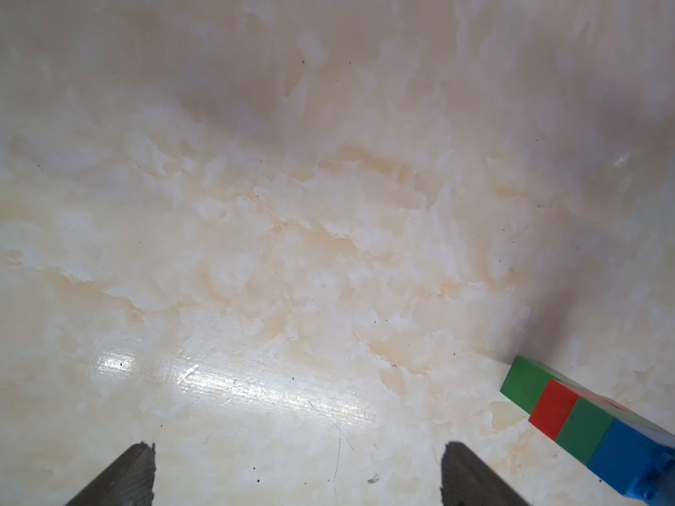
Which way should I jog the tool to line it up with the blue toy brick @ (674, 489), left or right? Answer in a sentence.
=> To center on the blue toy brick @ (674, 489), the arm must translate right.
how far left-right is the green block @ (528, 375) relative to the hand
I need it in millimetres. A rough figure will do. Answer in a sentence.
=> The lateral move that lines the hand up with the green block @ (528, 375) is 176 mm to the right.
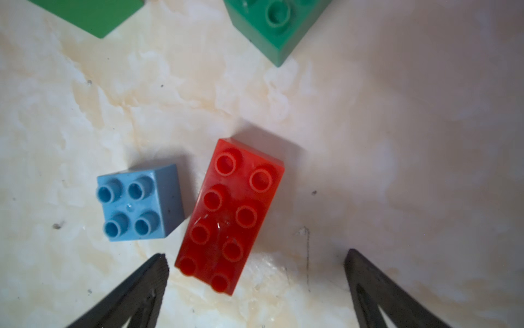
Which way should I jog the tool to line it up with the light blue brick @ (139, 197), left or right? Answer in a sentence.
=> To center on the light blue brick @ (139, 197), the arm must translate left.
